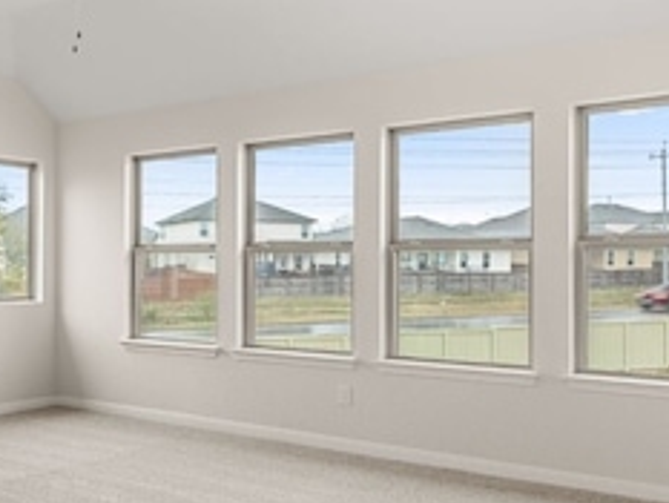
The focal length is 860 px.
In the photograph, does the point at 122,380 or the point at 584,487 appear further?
the point at 122,380

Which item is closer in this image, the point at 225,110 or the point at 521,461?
the point at 521,461

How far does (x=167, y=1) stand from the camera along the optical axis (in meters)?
5.43

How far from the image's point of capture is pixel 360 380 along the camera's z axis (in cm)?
572

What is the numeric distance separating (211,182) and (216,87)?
0.72m

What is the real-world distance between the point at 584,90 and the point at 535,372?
61.5 inches

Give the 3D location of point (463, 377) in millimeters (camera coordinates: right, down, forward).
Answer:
(701, 752, 5392)

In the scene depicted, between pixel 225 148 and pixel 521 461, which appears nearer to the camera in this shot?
pixel 521 461

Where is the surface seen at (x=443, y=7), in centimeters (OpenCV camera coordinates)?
(54, -134, 508)

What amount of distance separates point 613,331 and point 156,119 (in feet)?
11.1

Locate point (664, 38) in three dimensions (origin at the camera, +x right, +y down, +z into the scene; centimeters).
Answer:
(159, -107, 497)

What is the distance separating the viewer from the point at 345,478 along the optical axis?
5.00 metres

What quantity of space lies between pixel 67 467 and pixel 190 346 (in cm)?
167

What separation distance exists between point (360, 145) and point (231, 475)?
2.26 m

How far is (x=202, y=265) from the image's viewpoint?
644 centimetres

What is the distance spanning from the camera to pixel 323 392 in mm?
5811

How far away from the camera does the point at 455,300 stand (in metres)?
5.66

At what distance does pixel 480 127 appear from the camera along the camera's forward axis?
557cm

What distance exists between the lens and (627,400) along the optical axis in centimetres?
503

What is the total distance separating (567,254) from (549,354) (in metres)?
0.57

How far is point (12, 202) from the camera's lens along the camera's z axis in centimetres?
659
